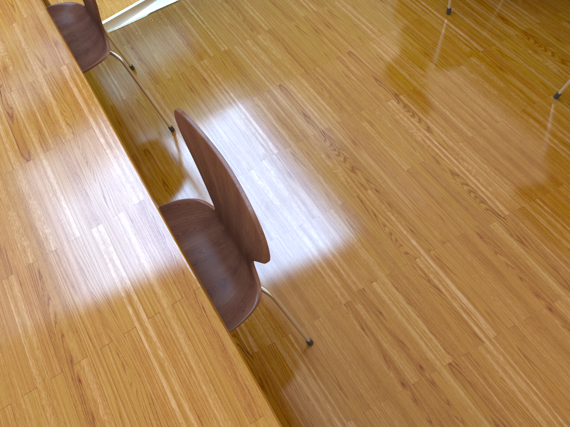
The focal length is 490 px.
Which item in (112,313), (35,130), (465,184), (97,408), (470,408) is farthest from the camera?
(465,184)

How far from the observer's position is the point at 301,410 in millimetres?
1355

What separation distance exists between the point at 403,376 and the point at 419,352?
81 mm

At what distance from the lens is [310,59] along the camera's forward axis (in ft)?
6.49

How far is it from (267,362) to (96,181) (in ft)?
2.34

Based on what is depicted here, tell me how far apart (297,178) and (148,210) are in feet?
2.58

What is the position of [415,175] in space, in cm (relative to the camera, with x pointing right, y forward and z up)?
(44, 166, 13)

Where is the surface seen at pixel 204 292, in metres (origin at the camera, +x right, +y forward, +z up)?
(-0.15, 0.91, -0.15)

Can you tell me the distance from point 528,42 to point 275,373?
1531mm

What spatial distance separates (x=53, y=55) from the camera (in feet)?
4.18

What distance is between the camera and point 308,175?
1717 millimetres

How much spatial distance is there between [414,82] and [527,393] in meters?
1.13

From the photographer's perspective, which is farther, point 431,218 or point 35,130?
point 431,218

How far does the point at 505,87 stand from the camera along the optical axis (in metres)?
1.79

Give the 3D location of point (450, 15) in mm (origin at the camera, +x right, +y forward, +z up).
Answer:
(666, 1991, 798)

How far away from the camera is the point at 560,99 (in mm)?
1729

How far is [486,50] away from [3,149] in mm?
1669

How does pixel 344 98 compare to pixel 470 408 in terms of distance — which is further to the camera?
pixel 344 98

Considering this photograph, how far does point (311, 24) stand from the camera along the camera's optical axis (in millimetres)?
2074

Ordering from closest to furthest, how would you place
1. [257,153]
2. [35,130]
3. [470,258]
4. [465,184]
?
1. [35,130]
2. [470,258]
3. [465,184]
4. [257,153]

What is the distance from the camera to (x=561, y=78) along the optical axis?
1.77 m

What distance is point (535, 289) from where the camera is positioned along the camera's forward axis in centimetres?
143

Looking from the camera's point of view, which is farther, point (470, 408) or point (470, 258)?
point (470, 258)
